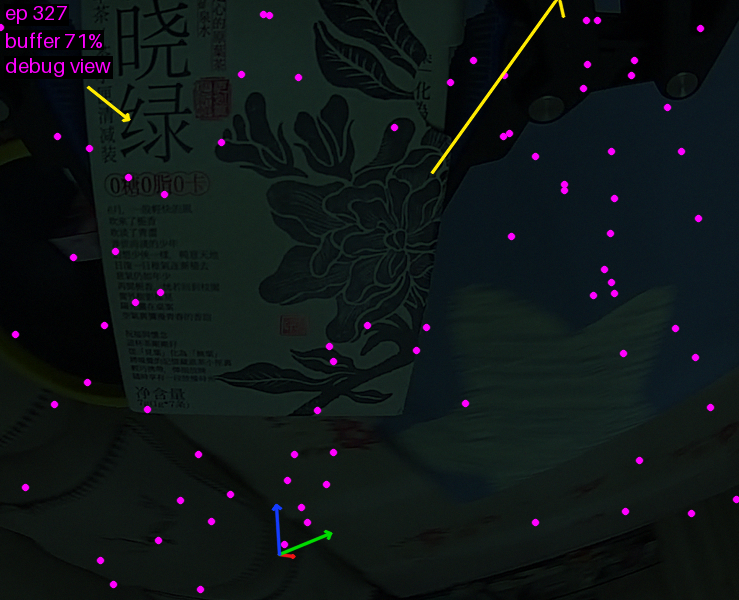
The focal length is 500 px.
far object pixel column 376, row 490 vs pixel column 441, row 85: Pixel column 376, row 490.
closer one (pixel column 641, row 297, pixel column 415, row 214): Pixel column 415, row 214.
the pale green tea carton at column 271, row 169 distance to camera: 0.088 m.
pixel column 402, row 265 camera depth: 0.104 m.
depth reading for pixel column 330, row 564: 1.553 m.
